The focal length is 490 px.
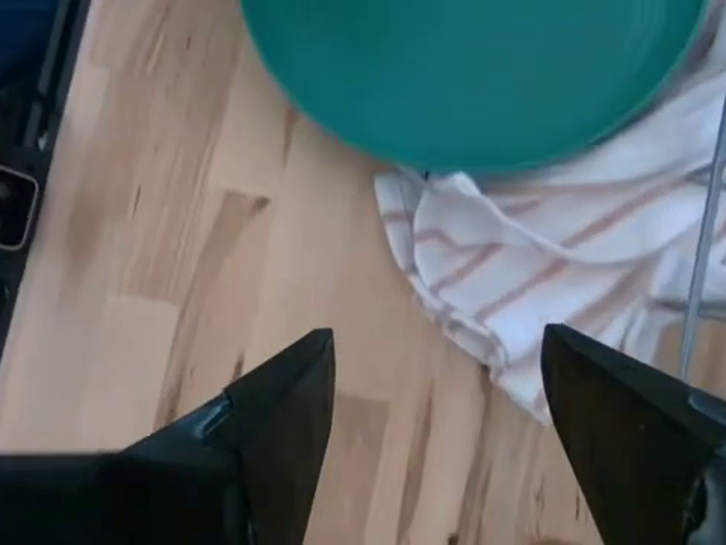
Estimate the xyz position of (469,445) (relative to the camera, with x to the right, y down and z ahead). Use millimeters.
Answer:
(61, 99, 277)

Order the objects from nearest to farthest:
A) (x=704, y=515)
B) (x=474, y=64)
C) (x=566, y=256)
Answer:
(x=704, y=515) < (x=566, y=256) < (x=474, y=64)

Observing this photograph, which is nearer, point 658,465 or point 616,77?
point 658,465

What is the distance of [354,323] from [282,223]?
7.3 centimetres

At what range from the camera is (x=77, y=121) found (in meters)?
0.305

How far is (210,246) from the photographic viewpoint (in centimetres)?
29.4

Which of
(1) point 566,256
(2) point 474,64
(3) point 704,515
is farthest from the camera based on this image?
(2) point 474,64

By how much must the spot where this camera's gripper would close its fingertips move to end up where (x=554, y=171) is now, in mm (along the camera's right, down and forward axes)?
(81, -70, 135)

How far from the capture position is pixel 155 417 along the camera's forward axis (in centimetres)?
29.0

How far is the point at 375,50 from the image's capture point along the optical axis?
10.97 inches

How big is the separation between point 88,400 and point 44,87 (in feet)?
0.632

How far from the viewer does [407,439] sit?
279 millimetres

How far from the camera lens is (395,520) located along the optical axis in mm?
277

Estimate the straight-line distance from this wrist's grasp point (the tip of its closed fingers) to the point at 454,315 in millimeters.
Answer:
136

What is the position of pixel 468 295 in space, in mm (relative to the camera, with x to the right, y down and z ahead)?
(51, 11, 235)

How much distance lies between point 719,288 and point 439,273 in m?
0.160

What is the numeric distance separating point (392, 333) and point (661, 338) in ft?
0.506

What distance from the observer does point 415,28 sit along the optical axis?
28.0 cm

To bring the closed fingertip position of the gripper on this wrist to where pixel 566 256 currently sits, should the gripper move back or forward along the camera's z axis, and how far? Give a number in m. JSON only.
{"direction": "forward", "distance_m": 0.125}

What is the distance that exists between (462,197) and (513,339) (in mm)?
76

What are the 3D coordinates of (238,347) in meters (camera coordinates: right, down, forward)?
(-0.072, 0.044, 0.289)

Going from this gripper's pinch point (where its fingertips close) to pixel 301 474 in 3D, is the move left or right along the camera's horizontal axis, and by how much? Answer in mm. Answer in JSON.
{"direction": "left", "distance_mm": 27}

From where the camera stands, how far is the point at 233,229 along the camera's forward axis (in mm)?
294

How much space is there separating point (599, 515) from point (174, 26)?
33.4cm

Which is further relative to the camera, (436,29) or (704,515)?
(436,29)

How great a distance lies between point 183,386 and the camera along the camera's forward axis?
0.951 feet

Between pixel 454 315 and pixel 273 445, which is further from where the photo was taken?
pixel 454 315
